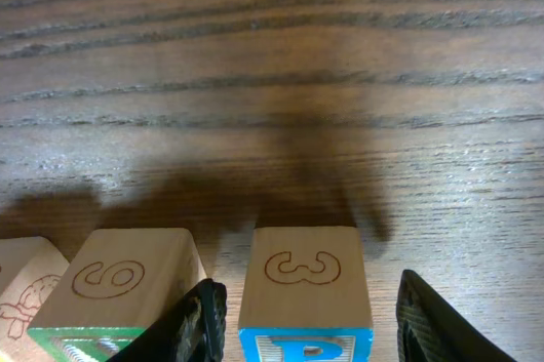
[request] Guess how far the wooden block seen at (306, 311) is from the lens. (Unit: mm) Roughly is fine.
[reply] 75
